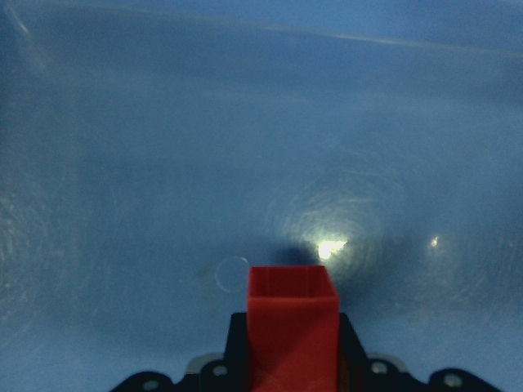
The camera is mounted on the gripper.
**In camera terms, does the TCP go up or down to point at the block near column 292, row 322?**
I'd say up.

